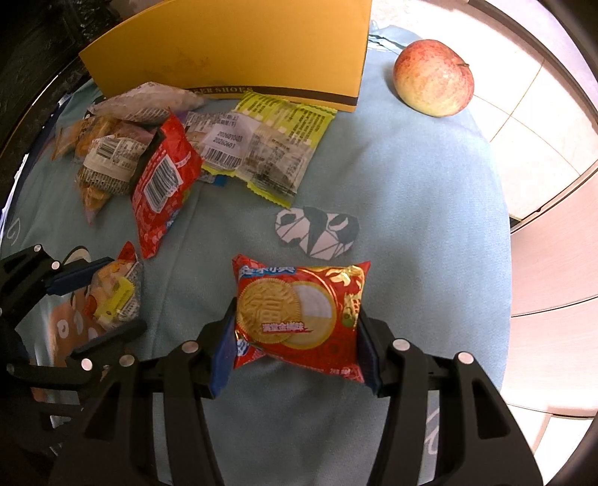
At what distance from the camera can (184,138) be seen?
0.364 feet

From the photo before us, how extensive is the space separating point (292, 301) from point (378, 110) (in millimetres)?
176

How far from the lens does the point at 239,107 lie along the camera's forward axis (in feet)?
0.444

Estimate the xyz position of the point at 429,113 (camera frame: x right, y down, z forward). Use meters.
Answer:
(0.123, -0.120, 0.160)

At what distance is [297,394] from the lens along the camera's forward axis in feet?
0.342

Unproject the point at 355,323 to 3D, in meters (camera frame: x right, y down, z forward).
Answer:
(0.025, 0.033, 0.090)

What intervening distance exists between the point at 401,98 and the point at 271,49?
128mm

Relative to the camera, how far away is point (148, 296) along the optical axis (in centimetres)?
12.7

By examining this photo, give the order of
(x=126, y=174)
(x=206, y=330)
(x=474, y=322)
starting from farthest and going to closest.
1. (x=126, y=174)
2. (x=474, y=322)
3. (x=206, y=330)

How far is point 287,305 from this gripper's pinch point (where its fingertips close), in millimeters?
34

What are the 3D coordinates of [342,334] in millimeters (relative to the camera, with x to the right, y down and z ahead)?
(19, 38, 89)

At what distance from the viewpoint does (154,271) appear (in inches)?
5.22

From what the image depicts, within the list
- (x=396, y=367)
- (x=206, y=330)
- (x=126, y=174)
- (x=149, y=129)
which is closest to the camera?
(x=396, y=367)

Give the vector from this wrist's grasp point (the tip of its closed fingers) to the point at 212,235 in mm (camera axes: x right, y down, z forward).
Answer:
(-54, -42, 9)

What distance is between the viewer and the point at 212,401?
0.104 m

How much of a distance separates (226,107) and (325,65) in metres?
0.098

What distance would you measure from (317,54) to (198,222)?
0.145 metres

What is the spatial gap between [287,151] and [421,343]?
5.64 inches

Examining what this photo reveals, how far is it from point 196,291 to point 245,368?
2.13 inches

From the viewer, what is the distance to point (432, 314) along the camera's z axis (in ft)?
0.371

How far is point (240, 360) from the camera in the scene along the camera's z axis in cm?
10.2

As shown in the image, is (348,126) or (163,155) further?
(348,126)

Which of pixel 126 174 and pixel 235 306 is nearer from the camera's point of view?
pixel 235 306

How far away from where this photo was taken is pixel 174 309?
0.124m

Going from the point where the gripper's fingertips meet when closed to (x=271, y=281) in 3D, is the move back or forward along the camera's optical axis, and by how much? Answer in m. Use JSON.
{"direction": "back", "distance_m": 0.027}

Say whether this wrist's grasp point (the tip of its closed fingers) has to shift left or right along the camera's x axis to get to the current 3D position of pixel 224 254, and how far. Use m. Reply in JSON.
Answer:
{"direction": "left", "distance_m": 0.044}

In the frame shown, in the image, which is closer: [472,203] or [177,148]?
[177,148]
